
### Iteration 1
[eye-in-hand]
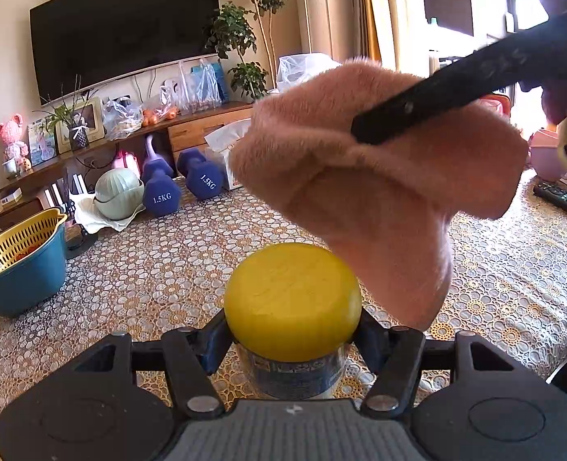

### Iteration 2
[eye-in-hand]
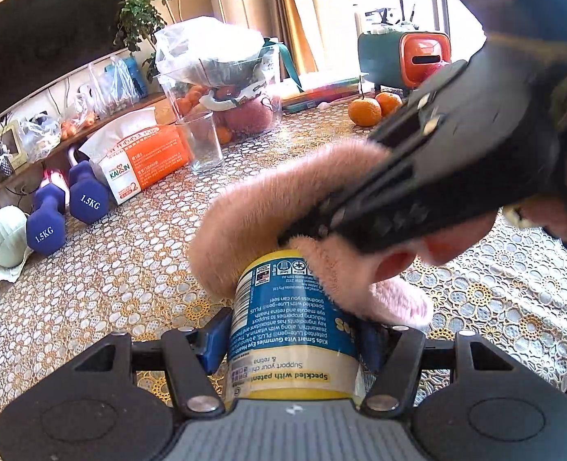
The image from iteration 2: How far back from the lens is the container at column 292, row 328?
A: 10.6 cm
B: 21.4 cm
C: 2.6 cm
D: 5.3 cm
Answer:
A
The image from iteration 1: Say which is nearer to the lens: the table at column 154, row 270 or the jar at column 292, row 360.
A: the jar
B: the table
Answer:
A
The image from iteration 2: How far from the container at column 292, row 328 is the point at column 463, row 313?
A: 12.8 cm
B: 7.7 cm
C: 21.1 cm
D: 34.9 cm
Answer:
A
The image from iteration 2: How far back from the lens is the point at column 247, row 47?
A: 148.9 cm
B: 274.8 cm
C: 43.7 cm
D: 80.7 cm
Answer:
C
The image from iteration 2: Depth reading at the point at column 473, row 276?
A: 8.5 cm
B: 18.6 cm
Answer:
B
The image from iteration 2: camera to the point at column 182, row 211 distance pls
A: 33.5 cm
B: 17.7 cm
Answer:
A
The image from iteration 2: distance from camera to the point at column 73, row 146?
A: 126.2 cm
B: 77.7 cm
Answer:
A
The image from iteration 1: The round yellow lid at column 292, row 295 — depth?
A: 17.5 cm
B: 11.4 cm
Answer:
B
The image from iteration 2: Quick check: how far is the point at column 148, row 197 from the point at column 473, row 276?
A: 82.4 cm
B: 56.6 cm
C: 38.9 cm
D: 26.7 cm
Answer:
C
